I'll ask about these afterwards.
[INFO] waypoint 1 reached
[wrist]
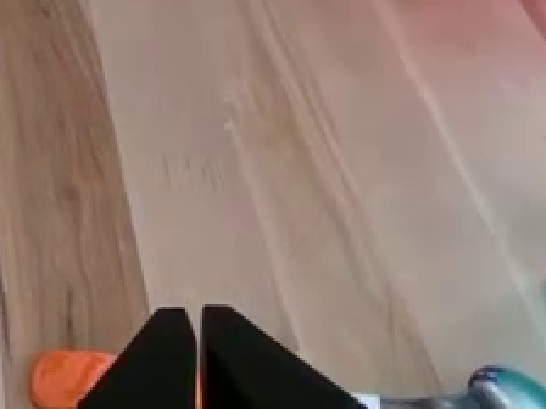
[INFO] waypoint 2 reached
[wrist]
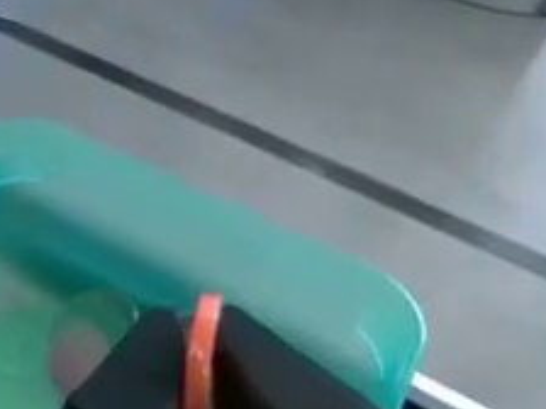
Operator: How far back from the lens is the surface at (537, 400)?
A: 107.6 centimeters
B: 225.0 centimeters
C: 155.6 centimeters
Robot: C
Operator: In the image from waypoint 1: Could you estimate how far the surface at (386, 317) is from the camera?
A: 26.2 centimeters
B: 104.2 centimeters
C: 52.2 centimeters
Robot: A
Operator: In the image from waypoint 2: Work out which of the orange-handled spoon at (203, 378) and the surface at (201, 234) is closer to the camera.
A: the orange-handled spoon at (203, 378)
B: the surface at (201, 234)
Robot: A
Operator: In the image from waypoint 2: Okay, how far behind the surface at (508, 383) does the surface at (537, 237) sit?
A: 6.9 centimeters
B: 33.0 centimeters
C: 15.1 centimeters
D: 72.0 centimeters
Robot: B
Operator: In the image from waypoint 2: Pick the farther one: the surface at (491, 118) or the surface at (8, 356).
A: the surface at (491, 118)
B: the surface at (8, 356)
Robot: A
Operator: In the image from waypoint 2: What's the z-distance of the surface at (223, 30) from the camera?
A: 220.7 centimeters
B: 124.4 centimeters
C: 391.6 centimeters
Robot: A
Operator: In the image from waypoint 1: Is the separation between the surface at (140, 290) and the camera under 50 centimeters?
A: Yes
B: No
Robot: A
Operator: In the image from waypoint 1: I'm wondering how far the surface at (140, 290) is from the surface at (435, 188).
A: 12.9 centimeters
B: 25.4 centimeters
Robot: A
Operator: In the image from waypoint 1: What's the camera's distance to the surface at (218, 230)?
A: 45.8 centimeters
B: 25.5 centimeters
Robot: B
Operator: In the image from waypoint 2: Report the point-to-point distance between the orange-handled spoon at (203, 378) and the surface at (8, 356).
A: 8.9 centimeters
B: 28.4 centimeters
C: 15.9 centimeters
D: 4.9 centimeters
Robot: C
